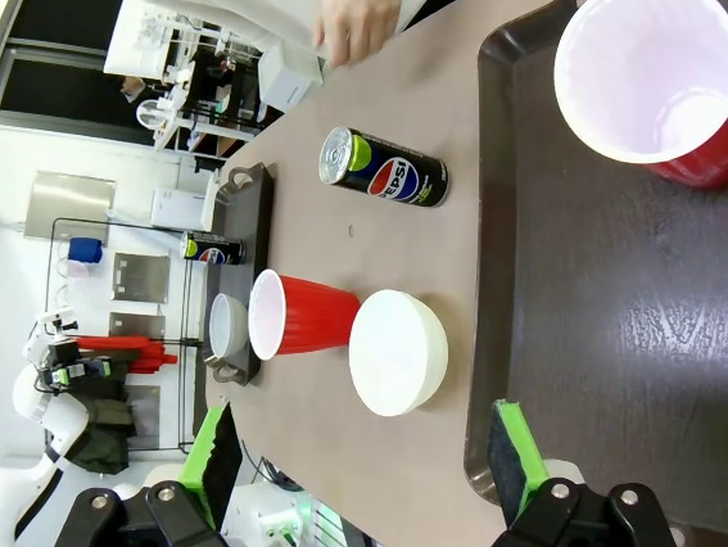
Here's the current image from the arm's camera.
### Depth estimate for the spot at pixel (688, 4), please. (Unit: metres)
Approx. 0.152 metres.

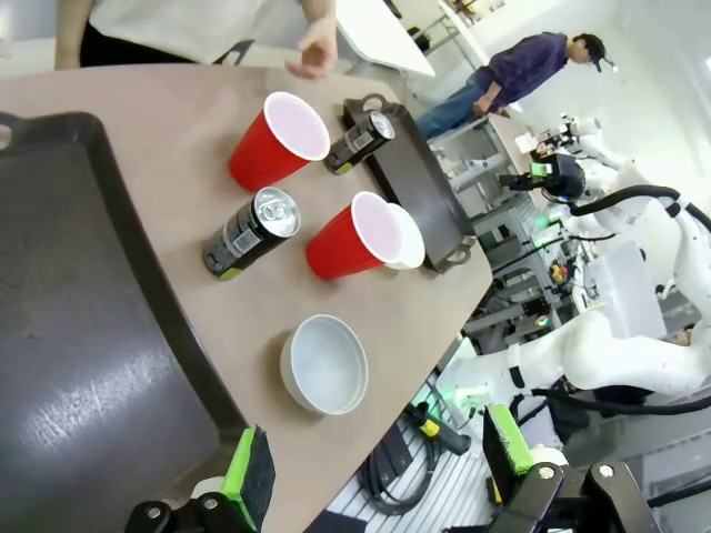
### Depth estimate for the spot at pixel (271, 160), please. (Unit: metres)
Approx. 0.469 metres.

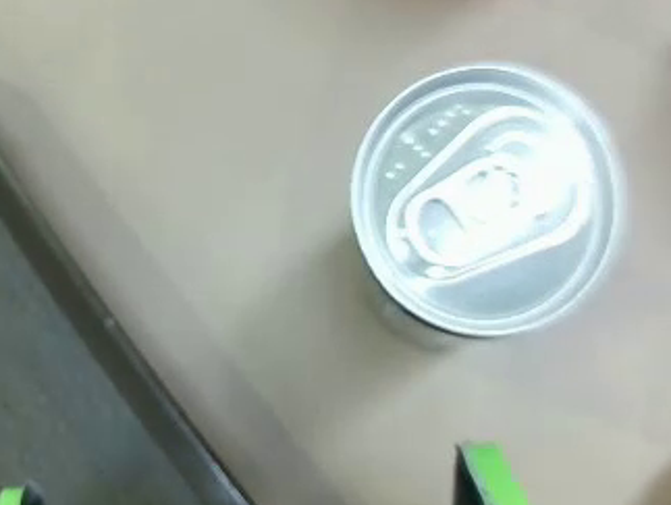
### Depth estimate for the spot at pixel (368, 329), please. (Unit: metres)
Approx. 0.250 metres.

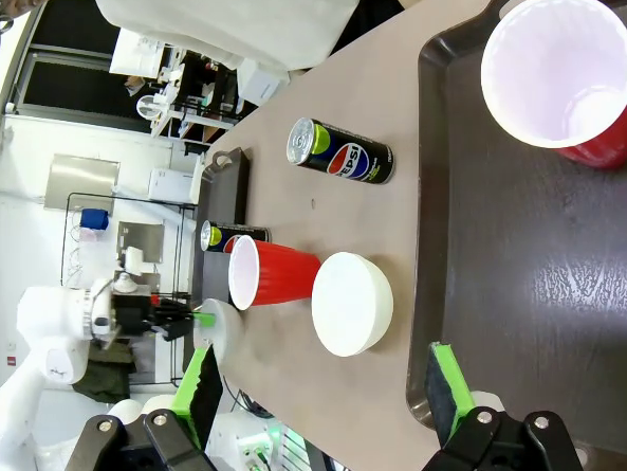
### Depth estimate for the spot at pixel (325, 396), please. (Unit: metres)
Approx. 0.496 metres.

